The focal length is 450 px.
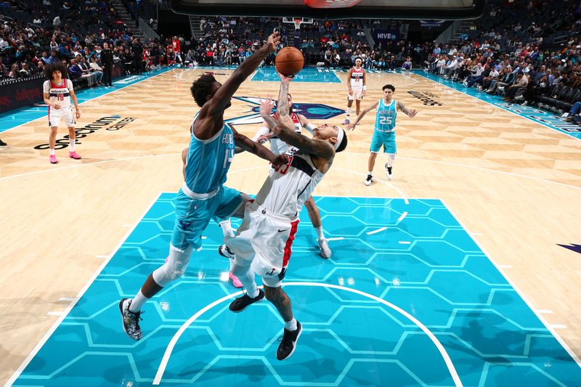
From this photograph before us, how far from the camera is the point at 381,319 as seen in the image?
435cm

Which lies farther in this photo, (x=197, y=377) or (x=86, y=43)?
(x=86, y=43)

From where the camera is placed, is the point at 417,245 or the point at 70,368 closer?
the point at 70,368

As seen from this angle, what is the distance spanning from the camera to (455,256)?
555cm

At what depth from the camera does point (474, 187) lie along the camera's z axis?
26.2 feet

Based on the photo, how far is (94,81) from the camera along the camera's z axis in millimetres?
19094

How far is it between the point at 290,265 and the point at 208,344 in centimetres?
162

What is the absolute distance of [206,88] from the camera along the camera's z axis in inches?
140

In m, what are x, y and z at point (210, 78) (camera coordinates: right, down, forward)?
(-0.64, -0.92, 3.59)

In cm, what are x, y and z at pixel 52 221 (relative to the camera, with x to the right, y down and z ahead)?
(-330, 39, 620)

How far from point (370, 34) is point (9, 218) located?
107 ft

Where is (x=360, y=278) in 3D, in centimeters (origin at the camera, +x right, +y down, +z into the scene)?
(79, 95, 503)

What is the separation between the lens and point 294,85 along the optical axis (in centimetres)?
2080

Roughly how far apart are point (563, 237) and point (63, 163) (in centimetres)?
860

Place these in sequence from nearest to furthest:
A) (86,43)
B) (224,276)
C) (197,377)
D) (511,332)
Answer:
1. (197,377)
2. (511,332)
3. (224,276)
4. (86,43)

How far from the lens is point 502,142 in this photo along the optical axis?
11328 mm

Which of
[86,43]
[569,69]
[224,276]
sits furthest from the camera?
[86,43]

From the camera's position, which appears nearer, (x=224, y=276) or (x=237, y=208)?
(x=237, y=208)

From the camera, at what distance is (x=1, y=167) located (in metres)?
8.31

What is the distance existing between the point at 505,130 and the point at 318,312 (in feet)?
35.1

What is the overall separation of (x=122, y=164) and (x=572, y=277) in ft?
24.9

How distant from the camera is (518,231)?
6.32m

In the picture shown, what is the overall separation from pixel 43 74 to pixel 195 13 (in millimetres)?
14232
